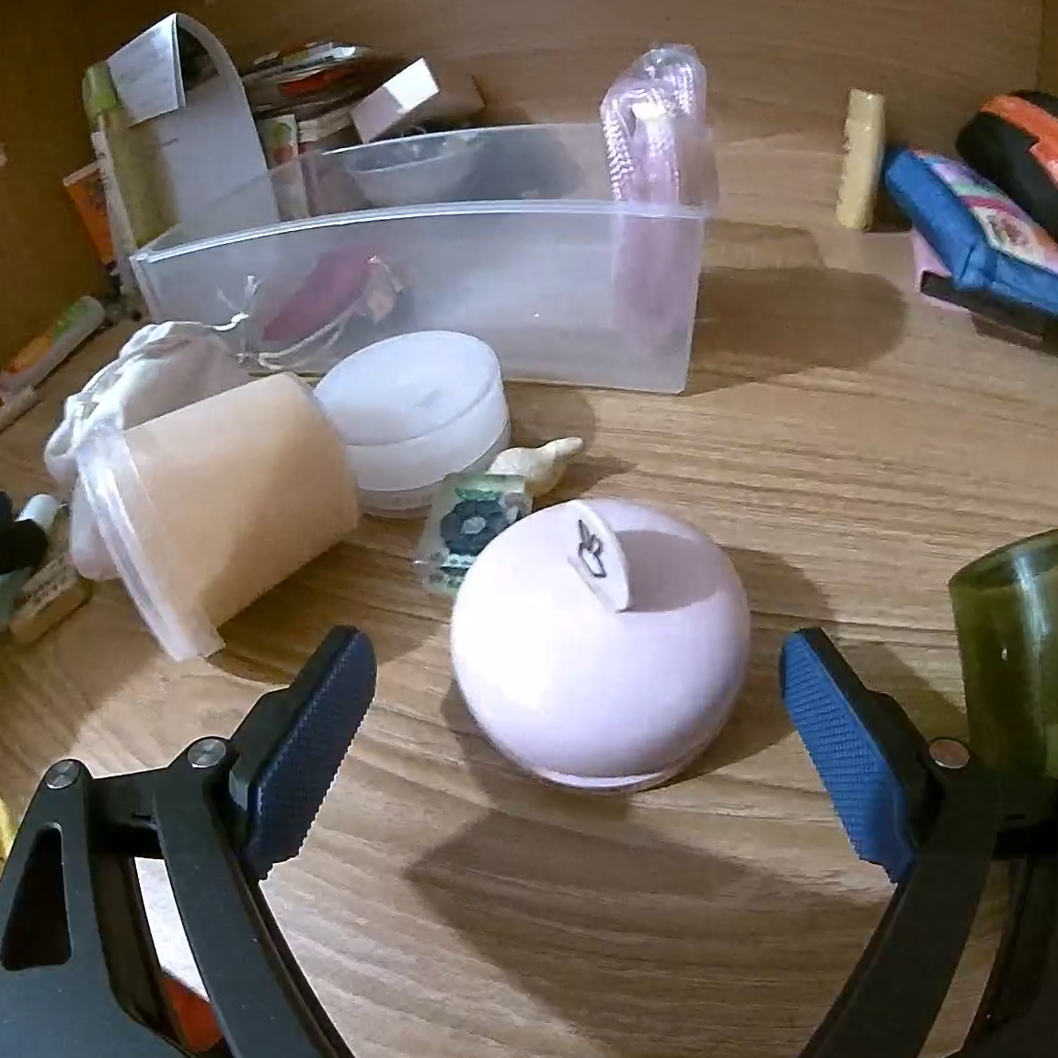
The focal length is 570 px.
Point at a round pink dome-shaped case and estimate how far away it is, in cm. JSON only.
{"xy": [598, 658], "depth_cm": 9.3}
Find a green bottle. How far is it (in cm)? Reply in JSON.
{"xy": [1035, 649], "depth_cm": 8.7}
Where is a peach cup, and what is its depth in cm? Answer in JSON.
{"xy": [235, 492], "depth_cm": 11.7}
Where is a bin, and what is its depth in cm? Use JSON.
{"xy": [446, 281], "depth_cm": 18.6}
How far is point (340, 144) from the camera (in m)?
0.33
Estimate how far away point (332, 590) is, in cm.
15.3
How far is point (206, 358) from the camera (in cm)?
17.7
